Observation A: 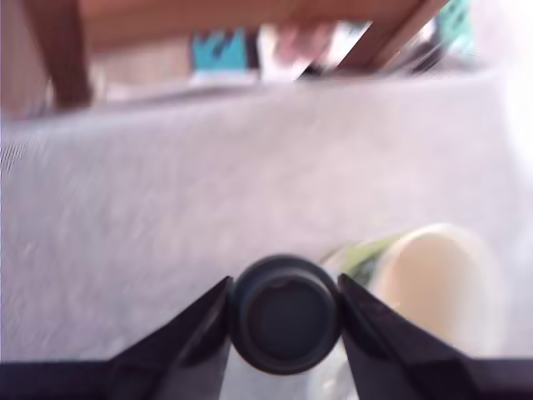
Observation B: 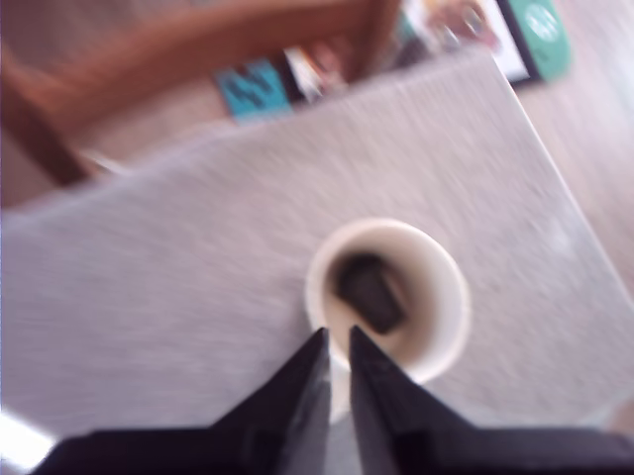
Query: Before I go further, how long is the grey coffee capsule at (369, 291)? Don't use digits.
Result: Two inches
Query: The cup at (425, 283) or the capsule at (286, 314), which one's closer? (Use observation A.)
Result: The capsule
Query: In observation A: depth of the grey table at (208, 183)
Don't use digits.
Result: Eight inches
